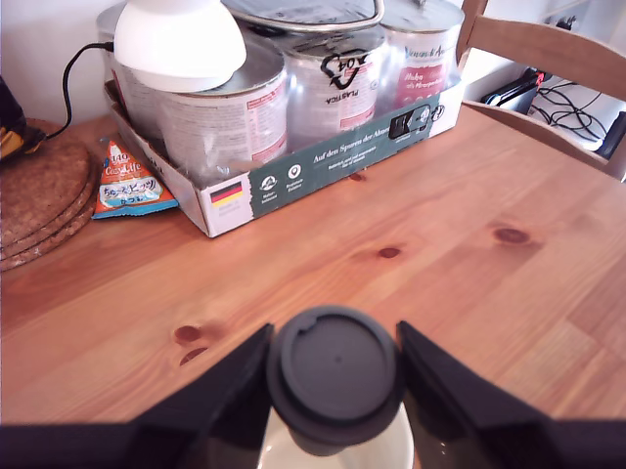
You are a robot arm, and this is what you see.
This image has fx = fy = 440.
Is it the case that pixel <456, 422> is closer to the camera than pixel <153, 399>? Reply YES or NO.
YES
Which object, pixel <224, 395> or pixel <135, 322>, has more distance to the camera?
Pixel <135, 322>
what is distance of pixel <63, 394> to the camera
267 mm
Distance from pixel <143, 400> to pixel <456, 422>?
233 mm
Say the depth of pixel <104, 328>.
302 mm
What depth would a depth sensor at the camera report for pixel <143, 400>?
266 mm
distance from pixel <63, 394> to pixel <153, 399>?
54 mm
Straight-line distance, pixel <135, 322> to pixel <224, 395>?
243 mm
